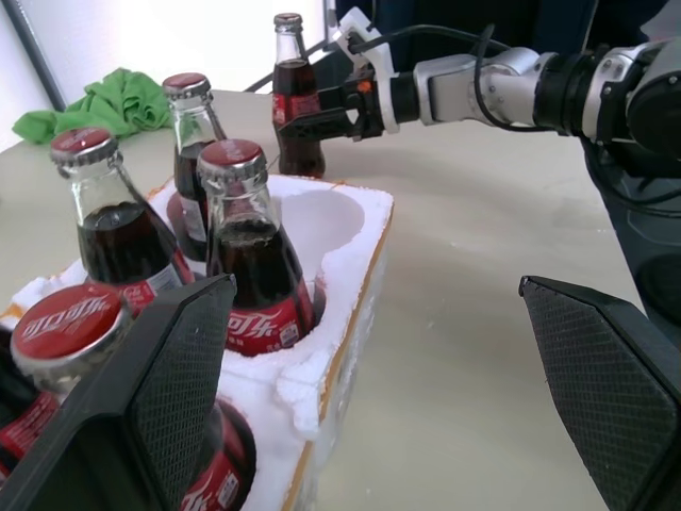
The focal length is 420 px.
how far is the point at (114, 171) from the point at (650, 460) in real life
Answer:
My estimate is 223 millimetres.
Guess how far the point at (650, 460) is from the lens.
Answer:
I'd say 60 millimetres.
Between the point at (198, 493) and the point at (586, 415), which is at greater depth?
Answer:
That's the point at (198, 493).
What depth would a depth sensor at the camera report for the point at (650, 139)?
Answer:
The point at (650, 139) sits about 282 millimetres away.
